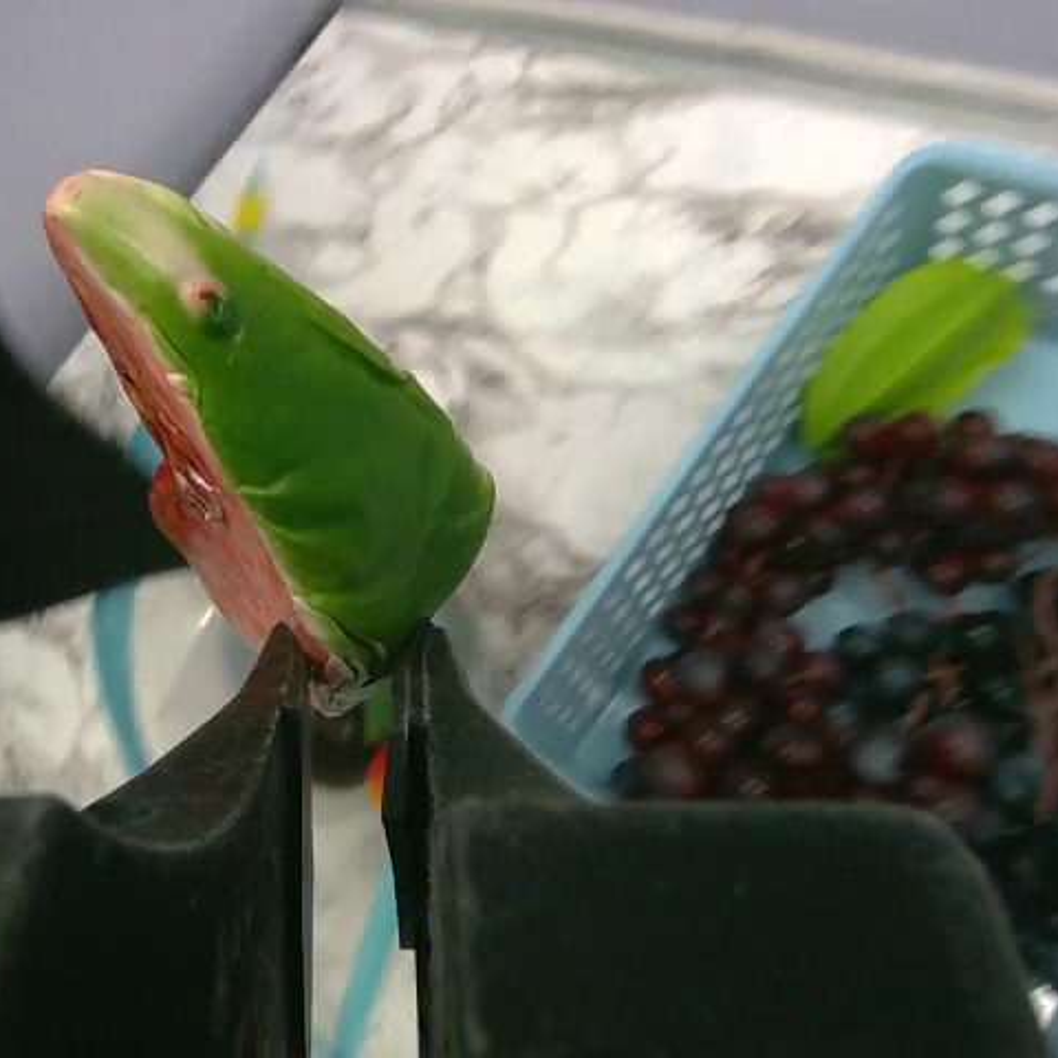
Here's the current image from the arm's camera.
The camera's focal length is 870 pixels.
Q1. i wonder if the green leaf at pixel [951, 320] is wider than 20 mm
Yes or no?
A1. yes

Q2. Camera distance of the light-blue basket at pixel [1008, 210] in millimeters?
A2. 327 mm

Q3. I want to know how far the light-blue basket at pixel [1008, 210] is from the green leaf at pixel [951, 320]. Answer in millimeters.
A3. 44 mm

